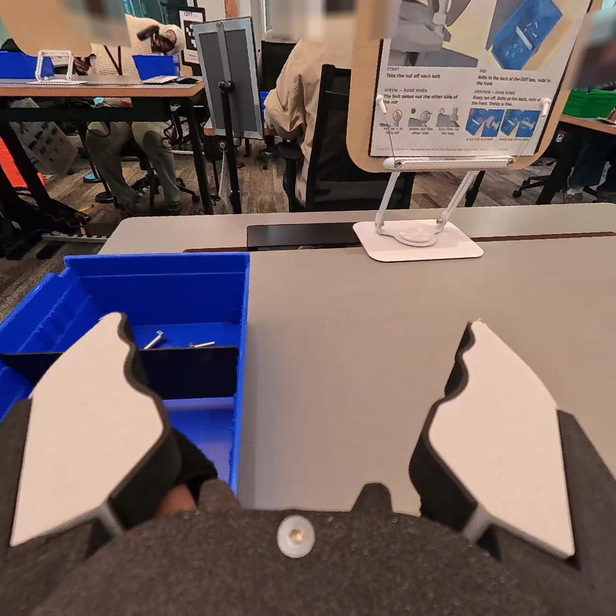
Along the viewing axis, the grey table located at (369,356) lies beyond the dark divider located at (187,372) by 10.4 centimetres.
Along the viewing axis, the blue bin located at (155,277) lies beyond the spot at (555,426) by 29.7 centimetres.
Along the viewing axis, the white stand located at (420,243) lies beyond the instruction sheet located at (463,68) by 15.6 centimetres.
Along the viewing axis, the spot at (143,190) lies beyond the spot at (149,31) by 90.9 centimetres.
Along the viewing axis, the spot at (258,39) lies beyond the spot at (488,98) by 449.7 centimetres.
